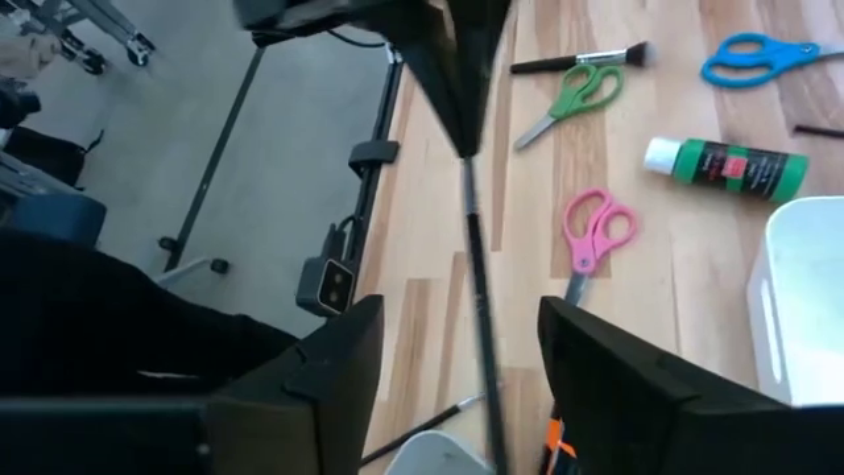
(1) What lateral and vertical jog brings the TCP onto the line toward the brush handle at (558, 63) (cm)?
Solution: 12.8 to the right / 7.2 up
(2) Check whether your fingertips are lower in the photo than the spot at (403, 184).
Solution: yes
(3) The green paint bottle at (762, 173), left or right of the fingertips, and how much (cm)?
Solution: 22.7 to the right
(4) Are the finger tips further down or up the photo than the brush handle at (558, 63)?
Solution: down
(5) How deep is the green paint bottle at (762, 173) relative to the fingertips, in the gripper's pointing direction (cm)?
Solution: 20.0
